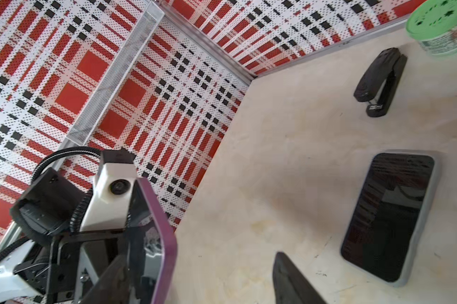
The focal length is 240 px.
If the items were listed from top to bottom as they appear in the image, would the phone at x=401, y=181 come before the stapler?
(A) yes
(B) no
(B) no
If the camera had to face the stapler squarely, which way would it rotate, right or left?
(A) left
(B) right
(B) right
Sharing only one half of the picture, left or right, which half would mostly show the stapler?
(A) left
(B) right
(B) right
